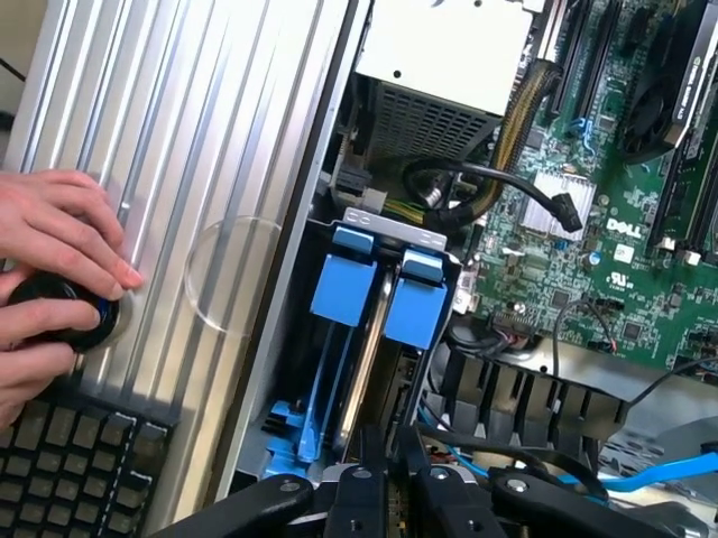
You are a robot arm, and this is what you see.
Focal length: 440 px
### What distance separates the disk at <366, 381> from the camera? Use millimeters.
191

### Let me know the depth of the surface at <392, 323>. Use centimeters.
18.5

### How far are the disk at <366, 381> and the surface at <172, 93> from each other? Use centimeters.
28.7

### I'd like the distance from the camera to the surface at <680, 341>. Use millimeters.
325

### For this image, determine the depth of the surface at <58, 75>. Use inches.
13.6

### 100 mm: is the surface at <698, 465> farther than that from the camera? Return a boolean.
True

